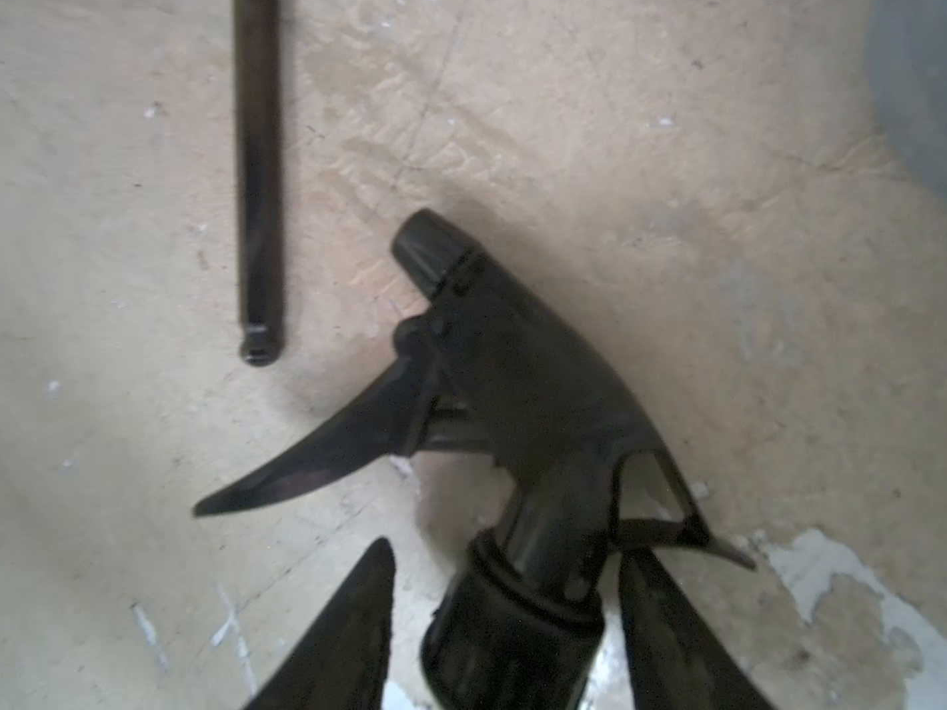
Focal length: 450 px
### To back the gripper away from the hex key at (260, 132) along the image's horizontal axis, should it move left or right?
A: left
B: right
B

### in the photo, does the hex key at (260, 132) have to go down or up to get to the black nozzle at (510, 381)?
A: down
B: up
A

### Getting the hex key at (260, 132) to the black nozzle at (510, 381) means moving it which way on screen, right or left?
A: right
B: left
A

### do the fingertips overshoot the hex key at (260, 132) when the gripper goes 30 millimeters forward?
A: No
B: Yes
A

